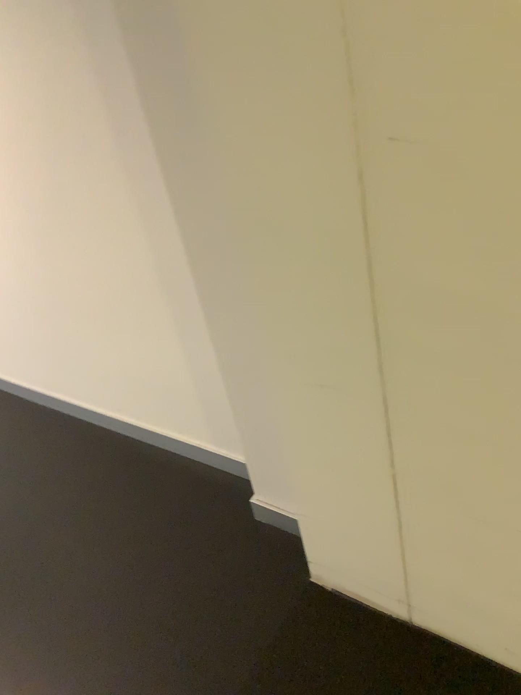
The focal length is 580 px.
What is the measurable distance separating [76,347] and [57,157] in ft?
2.53

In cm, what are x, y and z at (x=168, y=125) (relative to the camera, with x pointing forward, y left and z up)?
(118, 19, 45)

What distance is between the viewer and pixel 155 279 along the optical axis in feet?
5.51

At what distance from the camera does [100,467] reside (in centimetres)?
217

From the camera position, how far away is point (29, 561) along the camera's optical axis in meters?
1.85

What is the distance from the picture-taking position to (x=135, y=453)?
86.6 inches

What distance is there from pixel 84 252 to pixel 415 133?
1295 millimetres

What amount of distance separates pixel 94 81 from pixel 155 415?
1.14 m

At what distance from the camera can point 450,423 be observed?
1.01 metres

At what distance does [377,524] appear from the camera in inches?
50.6

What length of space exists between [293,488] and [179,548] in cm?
56

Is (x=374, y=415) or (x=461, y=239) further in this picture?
(x=374, y=415)

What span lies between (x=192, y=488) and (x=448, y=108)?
61.0 inches

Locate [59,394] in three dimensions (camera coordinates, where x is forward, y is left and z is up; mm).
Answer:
(2480, 864, -206)

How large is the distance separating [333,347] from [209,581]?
0.92m

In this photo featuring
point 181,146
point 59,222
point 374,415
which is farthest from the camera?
point 59,222

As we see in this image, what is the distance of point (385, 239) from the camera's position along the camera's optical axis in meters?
0.88

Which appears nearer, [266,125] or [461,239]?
[461,239]

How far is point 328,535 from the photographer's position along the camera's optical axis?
142cm

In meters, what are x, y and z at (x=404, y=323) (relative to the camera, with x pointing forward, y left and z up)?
(0.95, -0.23, 0.04)

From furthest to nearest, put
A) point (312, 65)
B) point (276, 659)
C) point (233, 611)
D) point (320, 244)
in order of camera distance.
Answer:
point (233, 611), point (276, 659), point (320, 244), point (312, 65)

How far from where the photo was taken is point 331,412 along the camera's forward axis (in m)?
1.18

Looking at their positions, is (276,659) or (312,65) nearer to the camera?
(312,65)
